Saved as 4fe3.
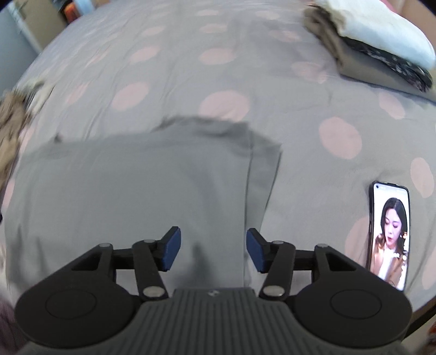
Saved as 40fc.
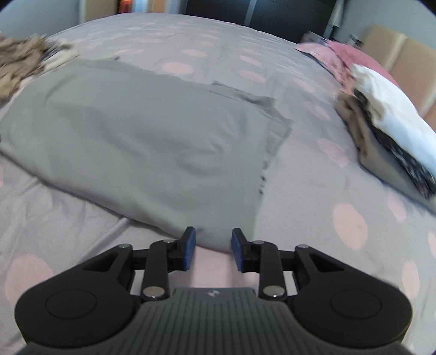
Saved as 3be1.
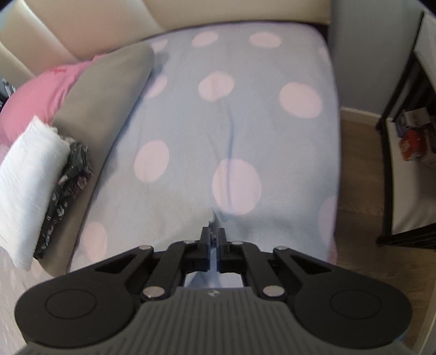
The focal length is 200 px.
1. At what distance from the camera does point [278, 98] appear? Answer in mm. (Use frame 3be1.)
306 mm
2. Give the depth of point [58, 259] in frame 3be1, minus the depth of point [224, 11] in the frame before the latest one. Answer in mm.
-1419 mm
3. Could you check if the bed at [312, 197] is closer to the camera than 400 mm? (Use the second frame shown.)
yes
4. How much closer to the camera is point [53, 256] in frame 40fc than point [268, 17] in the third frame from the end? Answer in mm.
289 mm
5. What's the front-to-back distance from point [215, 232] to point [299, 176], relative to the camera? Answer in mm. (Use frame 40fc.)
78 mm
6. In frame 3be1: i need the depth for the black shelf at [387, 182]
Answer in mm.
605 mm
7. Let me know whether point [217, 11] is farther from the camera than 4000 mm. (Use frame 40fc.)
no
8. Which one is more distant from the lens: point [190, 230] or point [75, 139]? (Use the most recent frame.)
point [75, 139]
